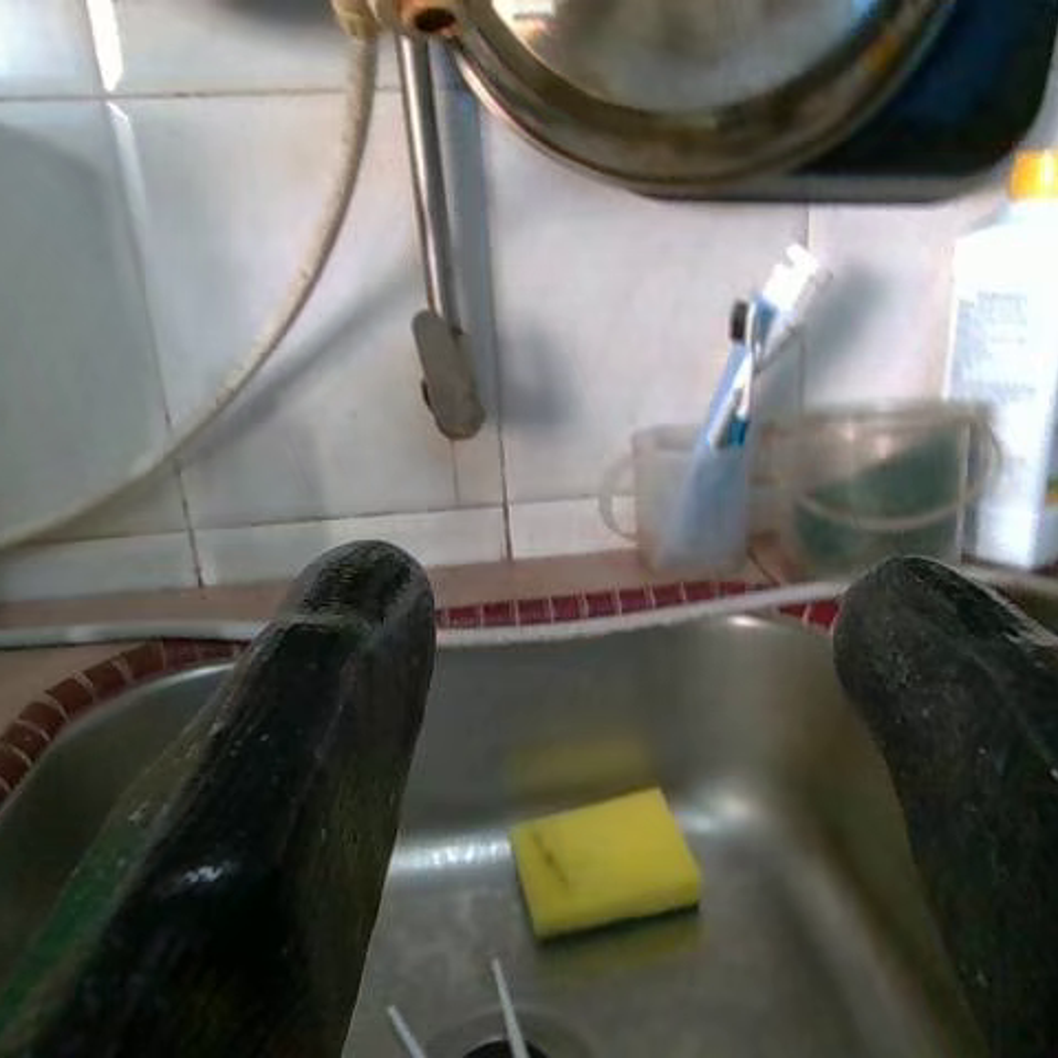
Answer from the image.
Give your best guess for how wide the yellow sponge at (607, 862) is. Answer in centimetres. Tell me briefly.
10 centimeters
